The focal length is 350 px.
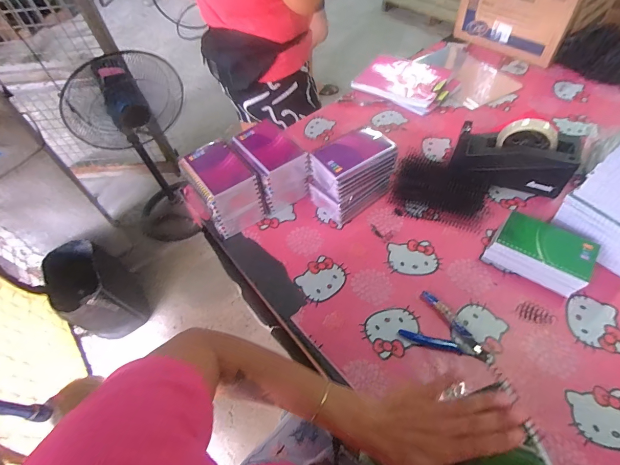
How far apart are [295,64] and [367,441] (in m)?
1.00

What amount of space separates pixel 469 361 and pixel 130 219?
2051mm

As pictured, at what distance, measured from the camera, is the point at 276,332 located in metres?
0.57

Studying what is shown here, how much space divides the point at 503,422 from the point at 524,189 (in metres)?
0.46

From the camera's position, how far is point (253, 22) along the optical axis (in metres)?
0.93

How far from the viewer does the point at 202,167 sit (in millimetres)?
631

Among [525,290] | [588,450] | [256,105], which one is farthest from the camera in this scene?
[256,105]

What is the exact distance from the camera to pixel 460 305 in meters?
0.55

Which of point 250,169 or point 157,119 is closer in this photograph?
point 250,169

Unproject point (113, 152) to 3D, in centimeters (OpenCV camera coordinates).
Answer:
(-114.4, -46.4, 202.3)

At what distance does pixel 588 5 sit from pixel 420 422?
1049 mm

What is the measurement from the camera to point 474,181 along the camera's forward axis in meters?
0.69

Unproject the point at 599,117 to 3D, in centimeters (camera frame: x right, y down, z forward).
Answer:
(64.9, -25.8, 77.8)

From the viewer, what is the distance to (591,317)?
1.701ft

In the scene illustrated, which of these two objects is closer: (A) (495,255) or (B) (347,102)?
(A) (495,255)

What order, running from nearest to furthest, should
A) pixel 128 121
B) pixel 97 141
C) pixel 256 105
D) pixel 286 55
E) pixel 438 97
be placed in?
pixel 438 97 → pixel 286 55 → pixel 256 105 → pixel 128 121 → pixel 97 141

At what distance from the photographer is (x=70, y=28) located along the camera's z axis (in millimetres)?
1708

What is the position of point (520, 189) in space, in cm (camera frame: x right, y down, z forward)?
(39.9, -8.1, 65.7)

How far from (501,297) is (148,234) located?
1.69 meters

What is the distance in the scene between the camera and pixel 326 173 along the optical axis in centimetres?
60.2

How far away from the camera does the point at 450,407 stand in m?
0.38

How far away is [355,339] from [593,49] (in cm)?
95.0

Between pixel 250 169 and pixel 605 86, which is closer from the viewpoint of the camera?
pixel 250 169
